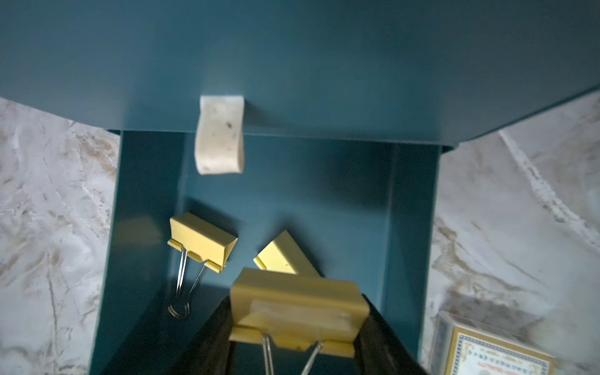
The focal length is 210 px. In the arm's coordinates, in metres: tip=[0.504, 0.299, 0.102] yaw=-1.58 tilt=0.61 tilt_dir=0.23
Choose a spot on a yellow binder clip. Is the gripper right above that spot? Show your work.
Yellow binder clip: at (203, 242)
Going straight down, the gripper lands at: (297, 305)
Offset right in the picture ≈ -0.083 m
Offset up in the picture ≈ 0.018 m
Picture right, in the arm's axes = (cos(yaw), sin(yaw)) = (cos(-1.58), sin(-1.58)) = (-0.009, -1.000)
Picture up, in the arm's axes = (-sin(yaw), cos(yaw)) = (1.000, -0.009)
Move = offset right · picture right + offset up · picture up = -0.083 · (-0.009, -1.000) + 0.018 · (1.000, -0.009) = (0.019, 0.083) m
New position = tip + move = (0.504, 0.299) + (0.019, 0.083) = (0.523, 0.382) m
Distance to move = √(0.019² + 0.083²) = 0.085 m
Lined up (within 0.02 m)? 0.085 ≥ 0.02, so no
